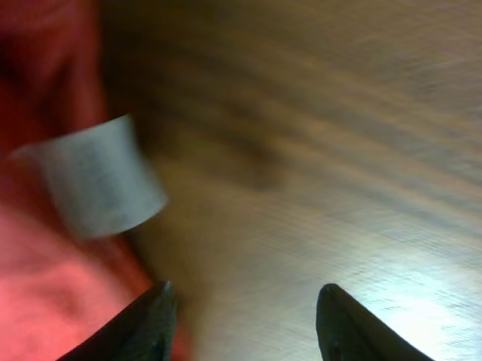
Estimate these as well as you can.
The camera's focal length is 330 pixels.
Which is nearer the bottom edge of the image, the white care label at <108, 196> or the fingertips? the fingertips
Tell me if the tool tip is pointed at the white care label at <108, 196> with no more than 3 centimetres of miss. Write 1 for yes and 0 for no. 0
